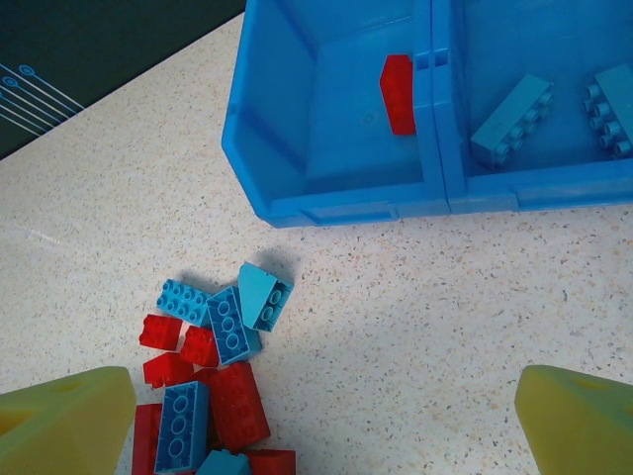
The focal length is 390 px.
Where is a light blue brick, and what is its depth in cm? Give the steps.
Position in the image: (512, 121)
Endpoints: (497, 106), (528, 134)
Size in pixels = √((528 − 497)² + (134 − 106)²) = 42 px
True size ≈ 3.2 cm
Depth = focal length × true size / size in pixels = 390 × 3.2 / 42 = 29.7 cm
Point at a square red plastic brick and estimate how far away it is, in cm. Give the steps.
Position in the image: (161, 331)
Endpoints: (144, 328), (178, 336)
Size in pixels = √((178 − 144)² + (336 − 328)²) = 35 px
True size ≈ 3.5 cm
Depth = focal length × true size / size in pixels = 390 × 3.5 / 35 = 39.0 cm
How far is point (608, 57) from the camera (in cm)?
29.2
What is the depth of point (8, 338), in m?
0.514
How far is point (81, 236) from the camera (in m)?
0.513
